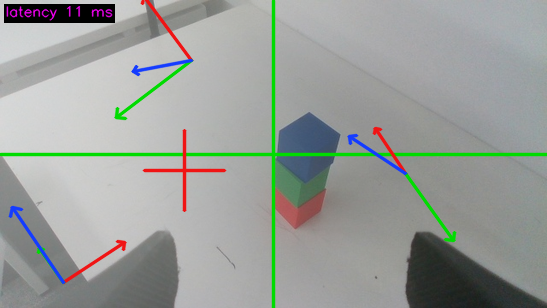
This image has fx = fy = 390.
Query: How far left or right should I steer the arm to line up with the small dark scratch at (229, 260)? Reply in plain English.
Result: That's 0.064 metres left.
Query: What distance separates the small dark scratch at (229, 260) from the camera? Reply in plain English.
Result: I'd say 0.488 metres.
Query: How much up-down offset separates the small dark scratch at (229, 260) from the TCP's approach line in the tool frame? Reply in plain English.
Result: That's 0.225 metres down, gripper frame.
